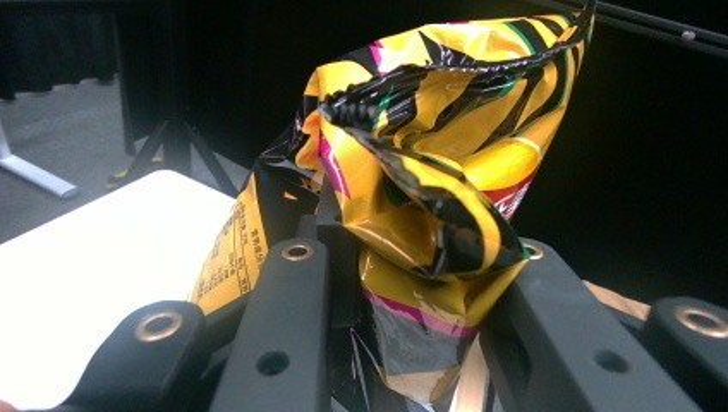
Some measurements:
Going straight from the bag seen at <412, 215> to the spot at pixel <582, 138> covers 98.8 centimetres.
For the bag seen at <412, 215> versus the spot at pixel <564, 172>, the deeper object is the spot at pixel <564, 172>.
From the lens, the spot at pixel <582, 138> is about 89.8 centimetres away.
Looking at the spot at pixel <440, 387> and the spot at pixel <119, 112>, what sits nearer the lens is the spot at pixel <440, 387>.
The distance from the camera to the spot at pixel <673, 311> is 6.3 centimetres.
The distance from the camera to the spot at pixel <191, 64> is 136.7 centimetres.
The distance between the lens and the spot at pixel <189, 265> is 47.3 centimetres.
